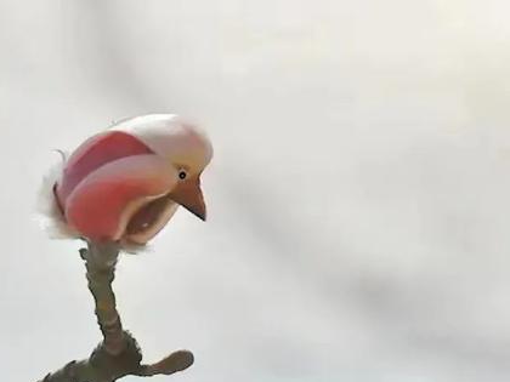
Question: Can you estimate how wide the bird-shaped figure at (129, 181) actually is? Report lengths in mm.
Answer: About 46 millimeters

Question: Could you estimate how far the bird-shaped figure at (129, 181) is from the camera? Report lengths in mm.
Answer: About 732 millimeters

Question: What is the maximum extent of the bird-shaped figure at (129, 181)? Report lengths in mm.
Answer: About 70 millimeters

